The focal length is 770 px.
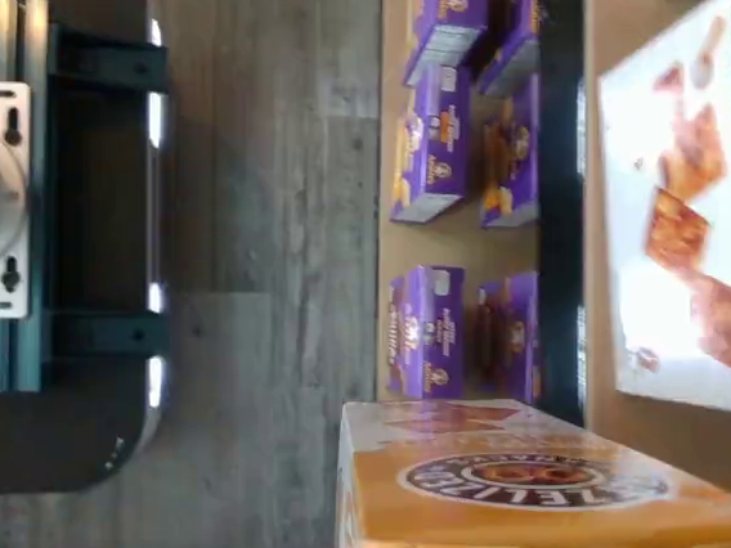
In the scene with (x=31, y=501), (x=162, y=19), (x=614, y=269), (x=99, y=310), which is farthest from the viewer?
(x=162, y=19)

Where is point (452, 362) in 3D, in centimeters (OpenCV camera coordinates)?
(9.0, 9.1, 79.6)

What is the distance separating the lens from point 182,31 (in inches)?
42.21

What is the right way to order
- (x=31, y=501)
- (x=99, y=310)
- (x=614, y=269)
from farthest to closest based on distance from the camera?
1. (x=31, y=501)
2. (x=99, y=310)
3. (x=614, y=269)

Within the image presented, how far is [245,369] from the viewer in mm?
1038

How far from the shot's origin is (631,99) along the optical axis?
327 millimetres

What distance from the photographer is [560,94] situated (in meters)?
0.40

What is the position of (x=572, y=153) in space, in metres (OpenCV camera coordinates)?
(0.101, -0.059, 0.382)

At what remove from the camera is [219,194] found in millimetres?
1057

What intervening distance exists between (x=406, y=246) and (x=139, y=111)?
40.2 centimetres

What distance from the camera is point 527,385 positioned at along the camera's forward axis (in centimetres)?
81.1

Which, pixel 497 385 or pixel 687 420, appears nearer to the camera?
pixel 687 420

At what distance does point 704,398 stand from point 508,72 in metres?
0.73

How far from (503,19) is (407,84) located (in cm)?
15.5

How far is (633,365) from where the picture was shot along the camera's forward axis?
1.082 feet

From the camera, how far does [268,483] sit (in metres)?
1.03

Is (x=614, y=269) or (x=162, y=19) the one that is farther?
(x=162, y=19)

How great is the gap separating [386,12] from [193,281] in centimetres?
44.1

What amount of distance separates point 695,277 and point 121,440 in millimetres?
551

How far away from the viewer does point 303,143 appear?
107.9 centimetres

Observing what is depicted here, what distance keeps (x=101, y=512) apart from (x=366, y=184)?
55.4 cm

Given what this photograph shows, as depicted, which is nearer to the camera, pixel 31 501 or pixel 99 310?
pixel 99 310

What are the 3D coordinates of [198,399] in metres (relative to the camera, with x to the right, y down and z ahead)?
(-0.220, 0.166, 1.027)
